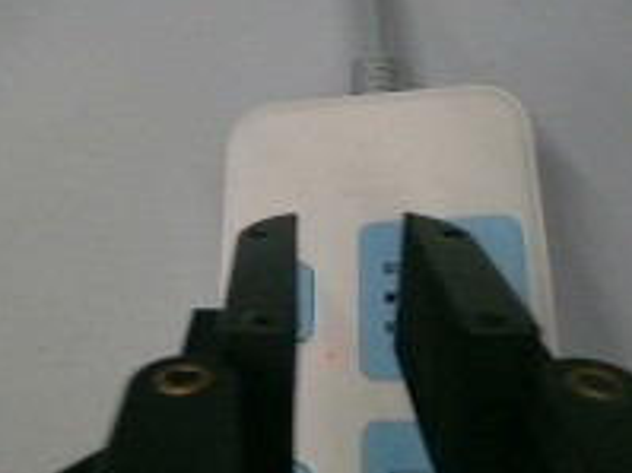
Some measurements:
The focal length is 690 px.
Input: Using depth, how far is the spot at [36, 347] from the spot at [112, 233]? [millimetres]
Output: 38 mm
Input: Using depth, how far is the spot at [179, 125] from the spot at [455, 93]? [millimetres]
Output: 85 mm
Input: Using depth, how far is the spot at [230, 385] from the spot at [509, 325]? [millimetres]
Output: 29 mm
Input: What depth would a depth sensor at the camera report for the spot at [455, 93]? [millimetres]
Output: 159 mm
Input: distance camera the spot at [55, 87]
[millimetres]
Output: 217 mm
